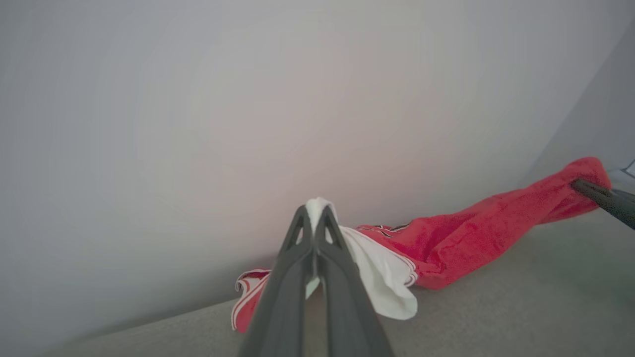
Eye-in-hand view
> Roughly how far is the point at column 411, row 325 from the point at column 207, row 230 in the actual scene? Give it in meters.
about 0.25 meters
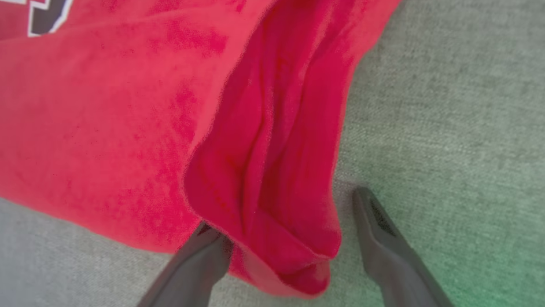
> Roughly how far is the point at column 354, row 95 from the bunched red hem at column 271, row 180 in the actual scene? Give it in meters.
about 0.04 meters
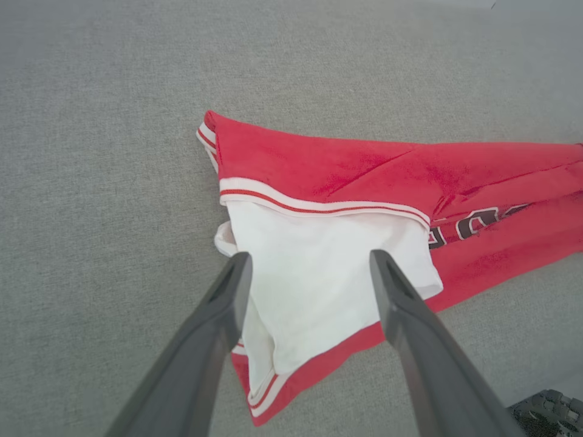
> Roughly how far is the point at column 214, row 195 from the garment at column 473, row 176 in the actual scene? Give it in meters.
about 0.23 meters
